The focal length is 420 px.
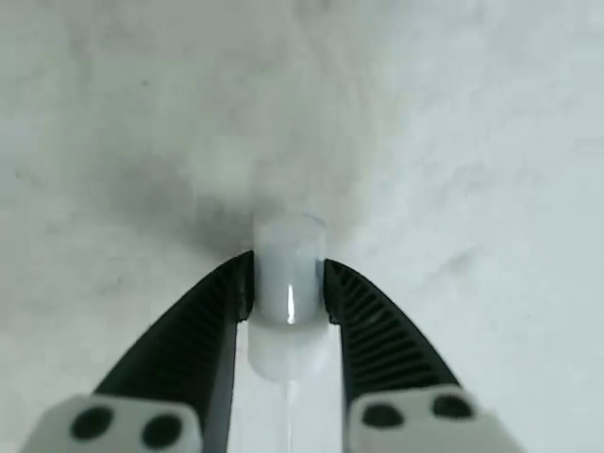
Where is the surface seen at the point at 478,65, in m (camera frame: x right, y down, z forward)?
(0.055, -0.053, 0.140)

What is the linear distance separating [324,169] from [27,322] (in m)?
0.116

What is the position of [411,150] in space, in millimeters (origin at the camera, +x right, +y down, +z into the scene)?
(35, -26, 147)

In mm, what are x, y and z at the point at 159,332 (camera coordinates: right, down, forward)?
(-35, 25, 99)

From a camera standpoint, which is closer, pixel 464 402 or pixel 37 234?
pixel 464 402

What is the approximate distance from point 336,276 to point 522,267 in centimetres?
9.3

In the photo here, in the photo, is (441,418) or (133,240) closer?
(441,418)

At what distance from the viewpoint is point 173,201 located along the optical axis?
0.141 m

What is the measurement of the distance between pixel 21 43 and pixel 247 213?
8.0 cm

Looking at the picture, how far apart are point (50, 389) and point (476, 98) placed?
0.606 feet

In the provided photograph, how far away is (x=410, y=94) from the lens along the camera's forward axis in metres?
0.140

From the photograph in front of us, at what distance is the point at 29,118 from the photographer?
122mm

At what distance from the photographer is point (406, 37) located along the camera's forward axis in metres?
0.133

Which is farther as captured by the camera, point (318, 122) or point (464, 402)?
point (318, 122)

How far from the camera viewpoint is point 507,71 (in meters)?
0.142

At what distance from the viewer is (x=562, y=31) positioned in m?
0.139

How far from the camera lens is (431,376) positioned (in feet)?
0.295

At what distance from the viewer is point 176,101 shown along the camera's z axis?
129mm

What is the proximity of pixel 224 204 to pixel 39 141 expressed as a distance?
0.056 metres

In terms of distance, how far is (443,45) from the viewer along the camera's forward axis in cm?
13.6

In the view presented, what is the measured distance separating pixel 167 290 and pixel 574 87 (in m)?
0.160
